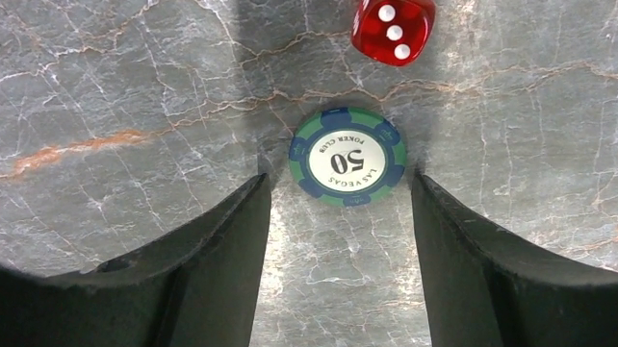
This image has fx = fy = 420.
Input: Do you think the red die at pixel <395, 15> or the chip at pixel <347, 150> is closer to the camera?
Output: the red die
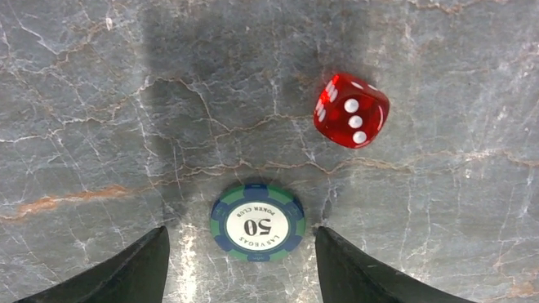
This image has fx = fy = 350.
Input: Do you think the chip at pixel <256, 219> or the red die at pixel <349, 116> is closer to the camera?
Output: the red die
